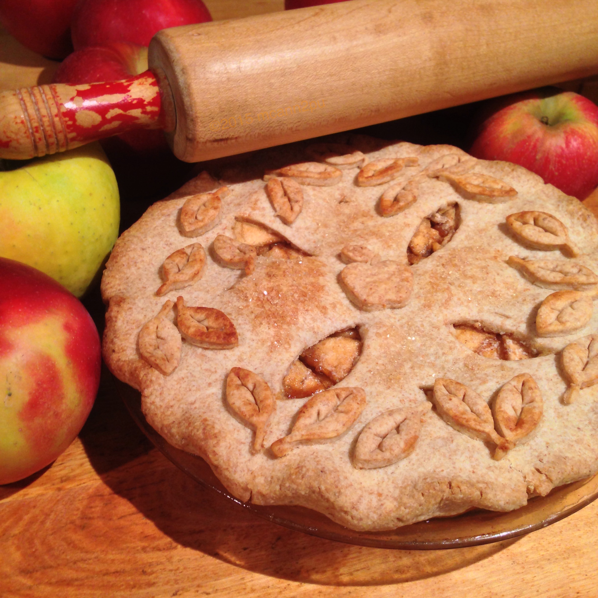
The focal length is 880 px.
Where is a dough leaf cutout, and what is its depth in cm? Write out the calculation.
Pixel: (323, 418)
Endpoints: (272, 451), (365, 392)
Span in the image = √((365 − 272)² + (451 − 392)²) = 110 px
Physical span ≈ 4.7 cm
Distance = focal length × physical span / span in the image = 880 × 4.7 / 110 = 37.6 cm
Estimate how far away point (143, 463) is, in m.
0.437
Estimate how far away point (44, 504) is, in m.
0.421
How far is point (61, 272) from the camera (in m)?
0.458
